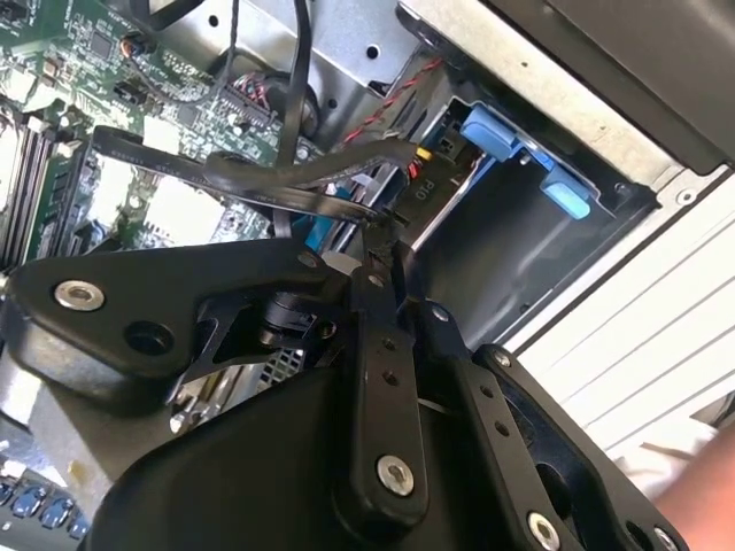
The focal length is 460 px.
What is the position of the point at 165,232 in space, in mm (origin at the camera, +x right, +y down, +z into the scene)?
(-142, -30, 319)

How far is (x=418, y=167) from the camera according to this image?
0.15 m

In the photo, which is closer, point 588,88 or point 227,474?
point 227,474

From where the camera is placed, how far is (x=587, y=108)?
0.12m

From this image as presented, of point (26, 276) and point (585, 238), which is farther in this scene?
point (585, 238)

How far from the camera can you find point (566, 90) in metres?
0.12

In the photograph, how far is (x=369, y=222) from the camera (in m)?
0.15

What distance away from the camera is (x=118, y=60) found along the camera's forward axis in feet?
0.88

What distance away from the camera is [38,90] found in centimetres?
28.1

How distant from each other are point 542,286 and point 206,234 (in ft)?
0.77

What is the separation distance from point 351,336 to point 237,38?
241 mm

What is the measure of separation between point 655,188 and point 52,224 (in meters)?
0.35

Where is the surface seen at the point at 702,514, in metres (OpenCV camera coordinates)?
(0.366, 0.262, 0.491)

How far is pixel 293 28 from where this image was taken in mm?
258

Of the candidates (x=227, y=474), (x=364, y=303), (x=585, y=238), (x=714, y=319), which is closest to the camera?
(x=227, y=474)

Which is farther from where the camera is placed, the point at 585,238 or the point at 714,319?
the point at 714,319

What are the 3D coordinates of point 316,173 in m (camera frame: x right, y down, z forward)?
(-0.014, -0.028, 0.125)

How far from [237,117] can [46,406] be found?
0.24 meters

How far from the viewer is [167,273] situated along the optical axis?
8.3 centimetres

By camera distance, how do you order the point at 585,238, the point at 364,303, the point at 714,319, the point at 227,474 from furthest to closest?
1. the point at 714,319
2. the point at 585,238
3. the point at 364,303
4. the point at 227,474

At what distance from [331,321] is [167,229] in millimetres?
250

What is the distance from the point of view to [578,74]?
0.11m
